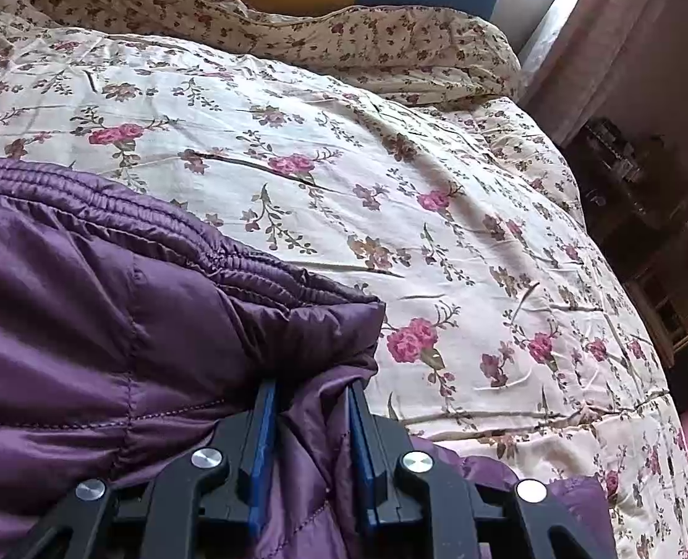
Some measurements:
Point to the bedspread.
x=428, y=206
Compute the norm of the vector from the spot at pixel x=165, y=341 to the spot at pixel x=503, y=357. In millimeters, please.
167 millimetres.
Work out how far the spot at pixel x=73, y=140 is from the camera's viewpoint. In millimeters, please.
155 millimetres.
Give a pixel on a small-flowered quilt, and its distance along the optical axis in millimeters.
x=274, y=13, 653 millimetres
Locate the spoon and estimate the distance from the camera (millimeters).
Not in the image.
